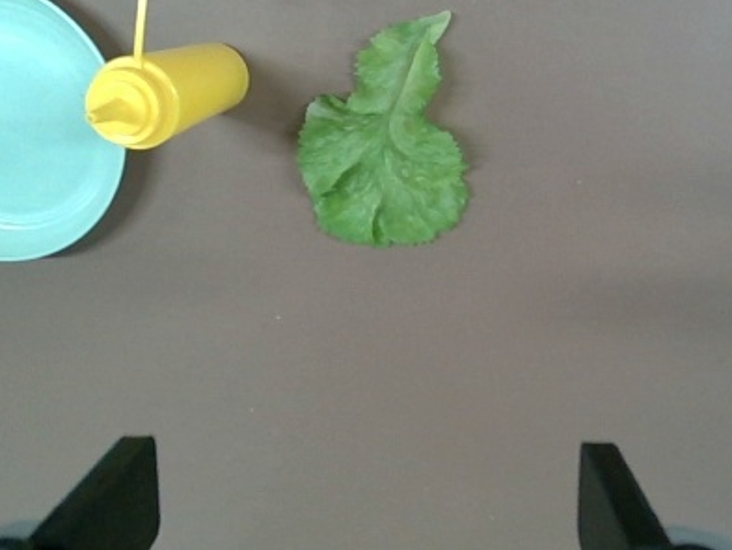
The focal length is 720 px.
Looking through the gripper camera, what's the vertical distance between the gripper's aim line and the lettuce? Round it.
up: 6 centimeters
Please report the distance between the lens and the lettuce. Round it.
about 50 centimeters
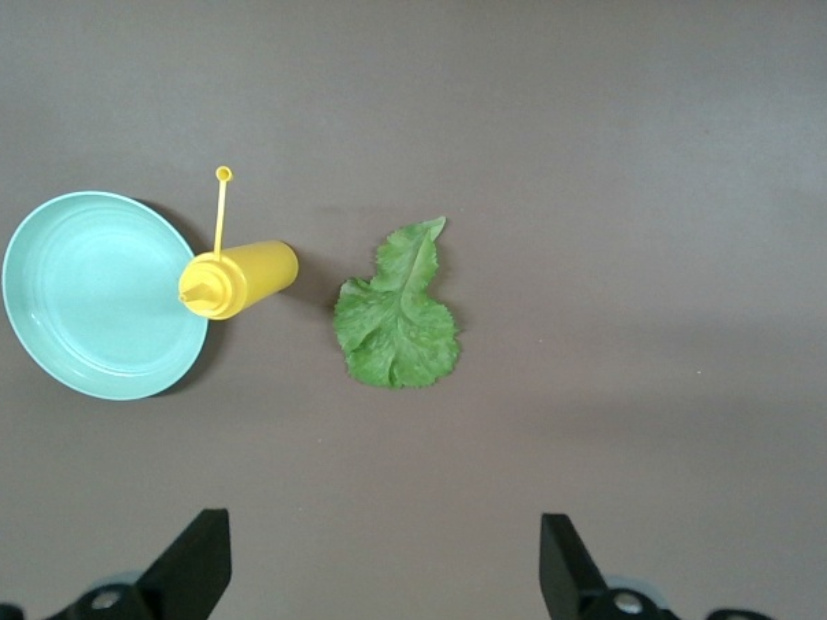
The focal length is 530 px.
Looking through the gripper camera, what's the vertical distance between the gripper's aim line and the lettuce leaf? Round it.
up: 3 centimeters
Please report the distance between the lens and the lettuce leaf. Round it.
about 50 centimeters
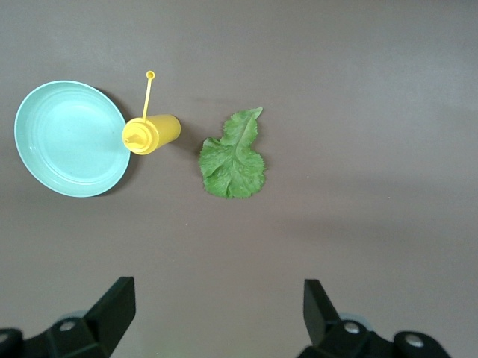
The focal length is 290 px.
Looking through the gripper camera, what's the vertical distance between the gripper's aim line and the yellow squeeze bottle? Round it.
up: 9 centimeters
Please report the distance between the lens and the yellow squeeze bottle. Round it.
about 37 centimeters
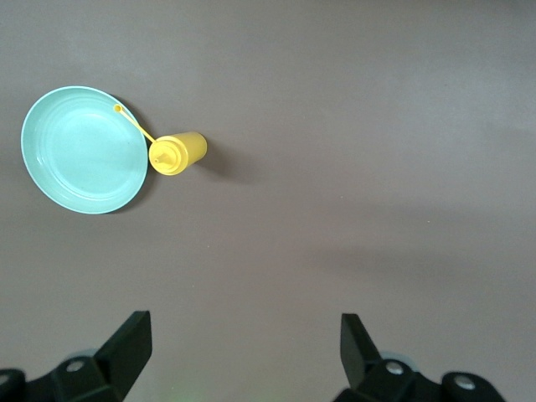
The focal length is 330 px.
Looking through the gripper camera, what's the vertical distance between the gripper's aim line and the yellow squeeze bottle at pixel [177, 153]? Round it.
up: 9 centimeters
Please report the distance between the lens and the yellow squeeze bottle at pixel [177, 153]. Round it.
about 39 centimeters
